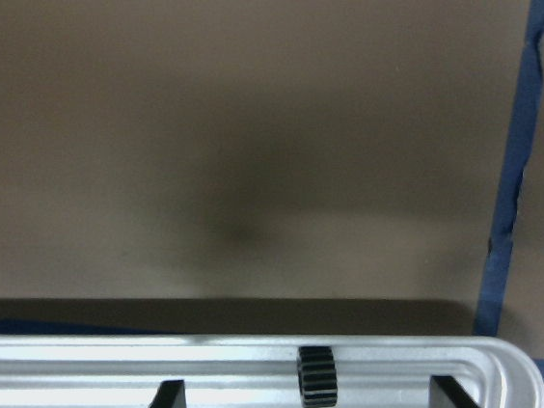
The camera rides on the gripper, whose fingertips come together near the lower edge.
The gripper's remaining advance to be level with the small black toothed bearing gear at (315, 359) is 0.3 in.
